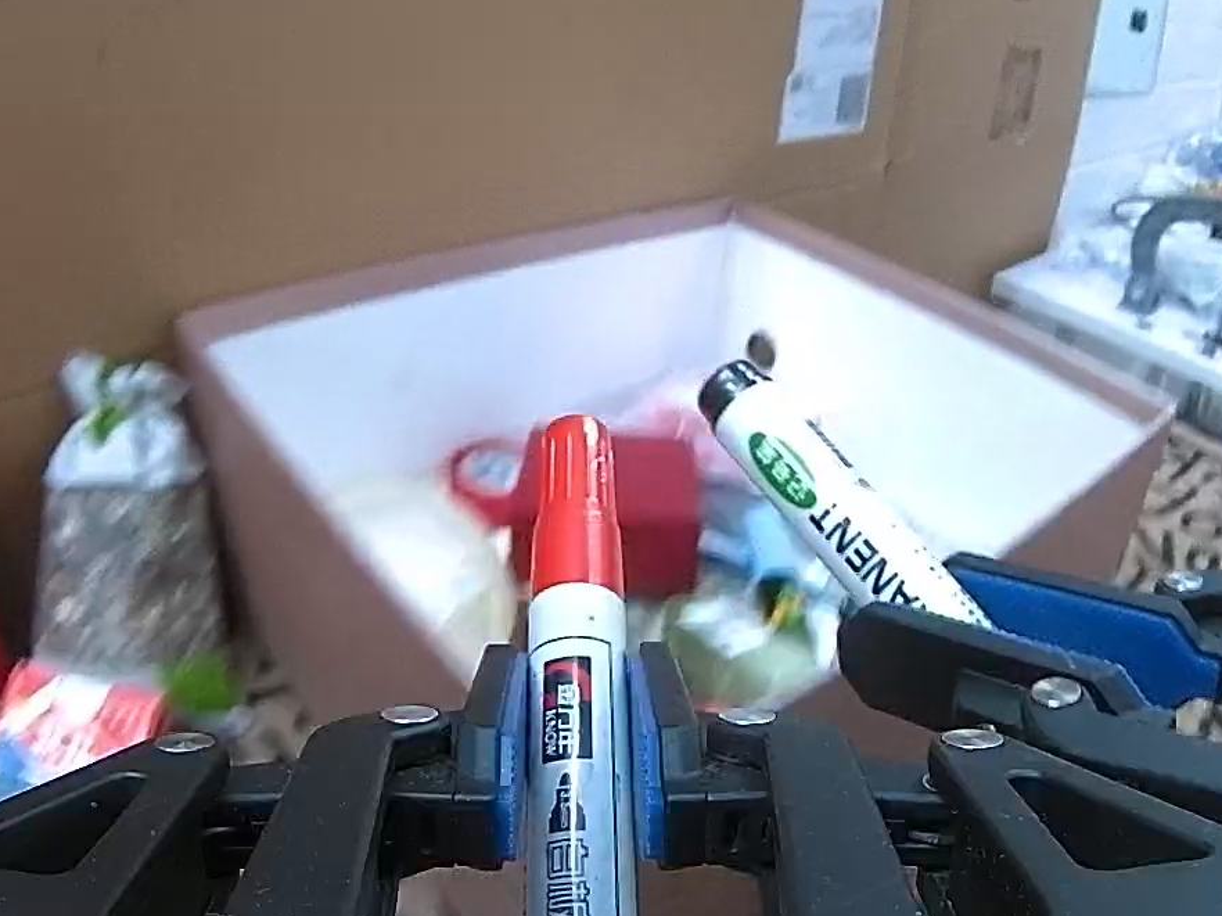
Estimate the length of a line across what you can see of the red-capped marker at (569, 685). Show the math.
Physical span ≈ 1.2 cm
Edge pixels: (530, 686), (620, 684)
Span in pixels = √((620 − 530)² + (686 − 684)²) = 90 px
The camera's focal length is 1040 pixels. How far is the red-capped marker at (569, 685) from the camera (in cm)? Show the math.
Distance from the camera = focal length × physical span ÷ span in pixels = 1040 × 1.2 ÷ 90 = 13.9 cm
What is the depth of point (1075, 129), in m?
0.811
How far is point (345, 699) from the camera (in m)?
0.322
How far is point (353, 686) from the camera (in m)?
0.310
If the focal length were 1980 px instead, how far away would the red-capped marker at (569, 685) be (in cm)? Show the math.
Distance from the camera = focal length × physical span ÷ span in pixels = 1980 × 1.2 ÷ 90 = 26.4 cm
